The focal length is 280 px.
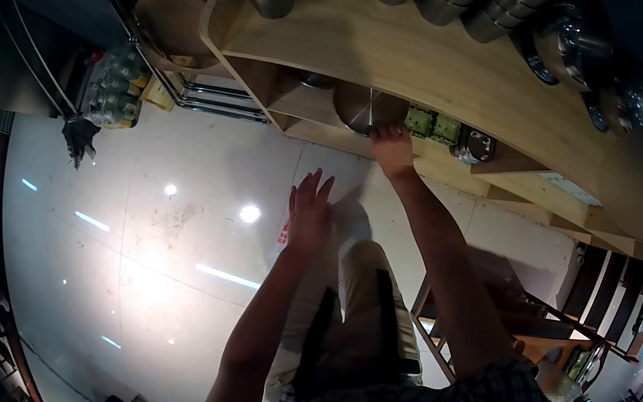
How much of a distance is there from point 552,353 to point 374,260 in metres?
0.704

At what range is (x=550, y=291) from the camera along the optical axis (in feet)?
4.025

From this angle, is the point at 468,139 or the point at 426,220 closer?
the point at 426,220

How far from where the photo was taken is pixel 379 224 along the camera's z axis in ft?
3.707

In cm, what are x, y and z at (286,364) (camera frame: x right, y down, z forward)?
(-7.2, 31.3, 47.3)

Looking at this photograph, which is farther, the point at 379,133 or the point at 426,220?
the point at 379,133

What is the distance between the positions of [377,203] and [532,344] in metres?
0.803

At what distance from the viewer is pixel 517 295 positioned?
1.149 m

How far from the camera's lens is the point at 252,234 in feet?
4.017

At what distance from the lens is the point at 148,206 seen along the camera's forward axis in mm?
1168

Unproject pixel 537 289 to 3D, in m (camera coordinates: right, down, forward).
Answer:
(1.221, 0.492, 1.191)

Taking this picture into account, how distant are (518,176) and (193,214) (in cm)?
128.7

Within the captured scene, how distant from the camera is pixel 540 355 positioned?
553mm

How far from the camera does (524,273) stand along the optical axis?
3.856 ft

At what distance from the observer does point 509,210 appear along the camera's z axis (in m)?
1.157

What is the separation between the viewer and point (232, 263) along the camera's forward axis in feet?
3.994

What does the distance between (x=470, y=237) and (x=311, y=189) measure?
0.972 meters

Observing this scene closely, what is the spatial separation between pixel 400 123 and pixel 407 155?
0.345 feet

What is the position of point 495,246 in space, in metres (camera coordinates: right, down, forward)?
(0.833, 0.210, 1.150)

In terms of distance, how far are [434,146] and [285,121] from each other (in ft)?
1.799
